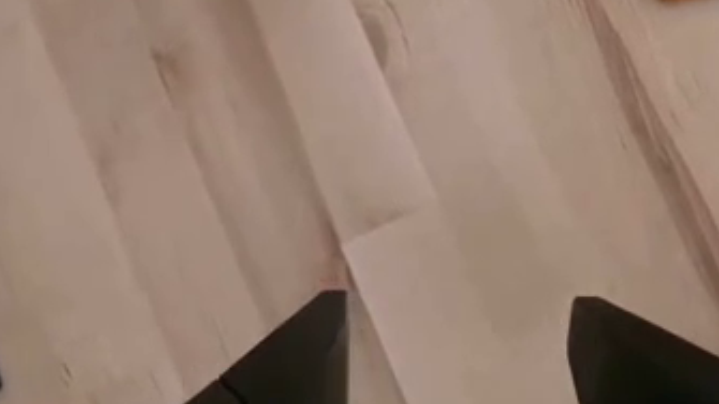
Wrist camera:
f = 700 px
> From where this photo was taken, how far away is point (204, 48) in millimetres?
Roughly 313 mm
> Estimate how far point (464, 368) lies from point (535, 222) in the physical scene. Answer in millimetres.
Roughly 69 mm
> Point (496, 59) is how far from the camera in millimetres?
Roughly 290 mm
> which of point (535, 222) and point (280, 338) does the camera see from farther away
Point (535, 222)
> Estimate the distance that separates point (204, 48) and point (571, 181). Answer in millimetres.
Roughly 170 mm
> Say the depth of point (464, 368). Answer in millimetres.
Roughly 295 mm
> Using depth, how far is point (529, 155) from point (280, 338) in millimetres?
Roughly 219 mm
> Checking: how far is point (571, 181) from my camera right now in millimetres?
Roughly 285 mm
